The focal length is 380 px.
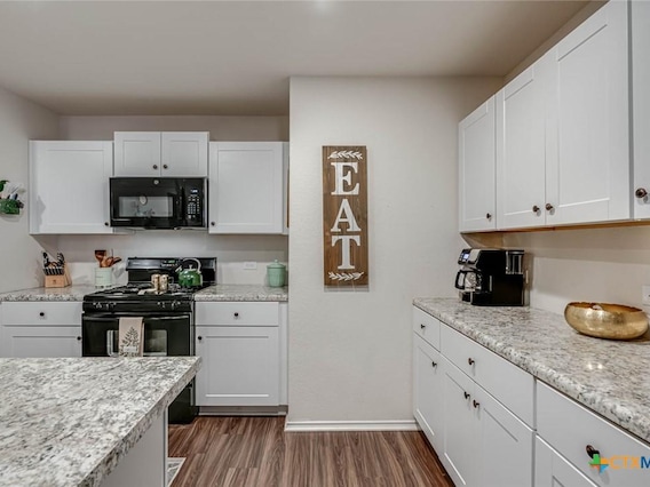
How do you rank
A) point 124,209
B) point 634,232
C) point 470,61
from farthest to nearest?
point 124,209
point 470,61
point 634,232

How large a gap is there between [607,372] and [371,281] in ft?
5.57

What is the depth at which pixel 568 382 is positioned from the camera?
1093 millimetres

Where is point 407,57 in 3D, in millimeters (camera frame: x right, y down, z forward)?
(542, -1219, 2486)

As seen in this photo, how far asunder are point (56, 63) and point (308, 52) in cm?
173

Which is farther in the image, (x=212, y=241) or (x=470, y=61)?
(x=212, y=241)

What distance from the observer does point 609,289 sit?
5.71 ft

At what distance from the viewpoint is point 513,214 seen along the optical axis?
2.02 metres

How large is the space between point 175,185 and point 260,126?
105 cm

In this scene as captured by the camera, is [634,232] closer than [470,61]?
Yes

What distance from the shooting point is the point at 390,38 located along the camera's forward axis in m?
2.25

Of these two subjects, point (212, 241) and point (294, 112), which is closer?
point (294, 112)

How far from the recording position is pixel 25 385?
935 mm

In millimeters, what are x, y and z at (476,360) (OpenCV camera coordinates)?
(685, 531, 1720)

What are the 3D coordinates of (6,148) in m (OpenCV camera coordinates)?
(-2.55, -0.76, 2.99)

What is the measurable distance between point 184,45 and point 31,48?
99 cm

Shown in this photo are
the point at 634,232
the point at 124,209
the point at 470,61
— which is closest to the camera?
the point at 634,232

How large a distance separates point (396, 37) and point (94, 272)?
3323 mm

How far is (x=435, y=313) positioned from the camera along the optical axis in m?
2.28

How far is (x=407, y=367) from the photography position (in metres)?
2.76

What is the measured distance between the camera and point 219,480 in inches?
84.2

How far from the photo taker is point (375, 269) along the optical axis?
2.76 meters

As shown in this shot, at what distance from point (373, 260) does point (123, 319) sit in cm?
189
